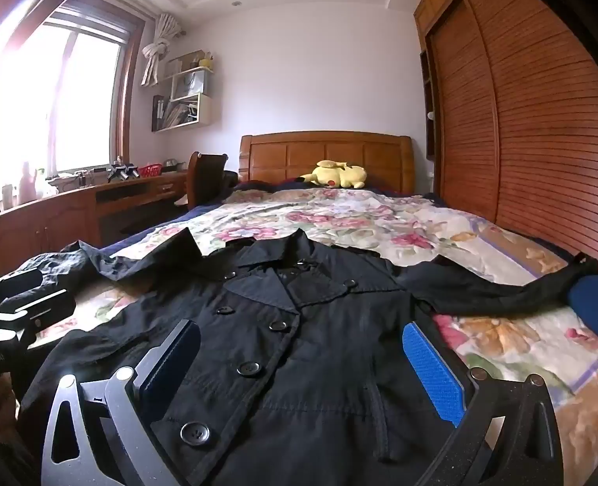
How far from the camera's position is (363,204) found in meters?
1.304

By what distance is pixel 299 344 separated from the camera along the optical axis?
0.829ft

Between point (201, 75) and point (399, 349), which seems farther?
point (201, 75)

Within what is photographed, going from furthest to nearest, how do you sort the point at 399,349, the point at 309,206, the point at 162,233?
the point at 309,206, the point at 162,233, the point at 399,349

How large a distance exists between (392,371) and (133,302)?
1.330 feet

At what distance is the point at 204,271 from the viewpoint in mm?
441

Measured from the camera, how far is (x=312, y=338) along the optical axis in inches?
10.29

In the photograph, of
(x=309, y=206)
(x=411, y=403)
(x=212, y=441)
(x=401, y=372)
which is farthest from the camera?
(x=309, y=206)

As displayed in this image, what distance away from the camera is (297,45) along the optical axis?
5.148ft

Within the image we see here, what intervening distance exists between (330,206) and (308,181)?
1.378 ft

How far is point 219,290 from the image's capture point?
381mm

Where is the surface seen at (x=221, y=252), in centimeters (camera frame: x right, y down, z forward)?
(-17.0, 1.9, 52.0)

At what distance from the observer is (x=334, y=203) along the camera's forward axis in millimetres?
1353

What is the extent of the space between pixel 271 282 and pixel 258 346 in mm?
166

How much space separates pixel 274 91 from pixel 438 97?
4.135ft

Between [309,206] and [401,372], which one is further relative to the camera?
[309,206]

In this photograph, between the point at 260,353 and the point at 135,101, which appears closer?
the point at 260,353

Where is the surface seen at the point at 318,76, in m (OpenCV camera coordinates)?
(0.145, -1.344, 1.641)

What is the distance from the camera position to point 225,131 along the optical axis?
1881 millimetres

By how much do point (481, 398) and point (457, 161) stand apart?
1470mm

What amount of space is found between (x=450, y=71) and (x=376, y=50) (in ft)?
2.573

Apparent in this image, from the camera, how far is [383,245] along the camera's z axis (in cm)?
61.3

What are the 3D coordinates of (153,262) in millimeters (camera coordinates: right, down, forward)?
(-263, 32, 385)
